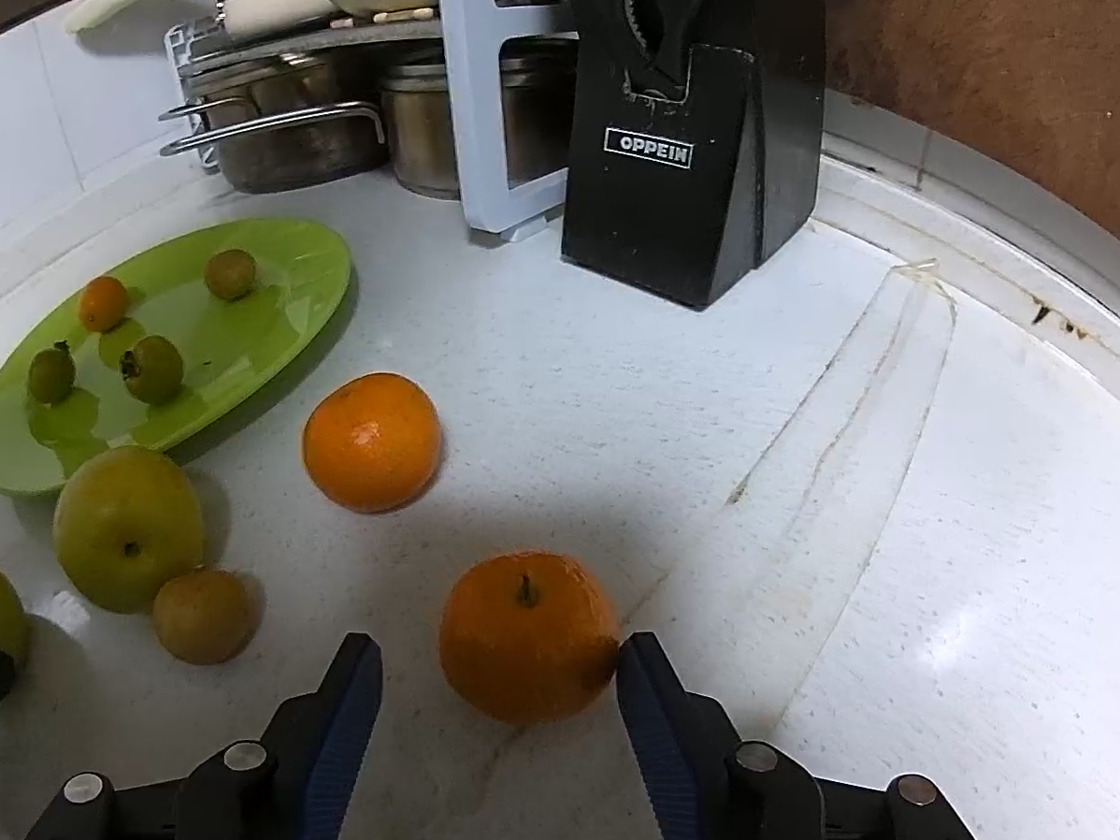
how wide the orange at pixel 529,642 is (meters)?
0.038m
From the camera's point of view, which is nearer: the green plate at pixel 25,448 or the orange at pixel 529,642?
The orange
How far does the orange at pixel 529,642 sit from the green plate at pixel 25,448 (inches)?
9.5in
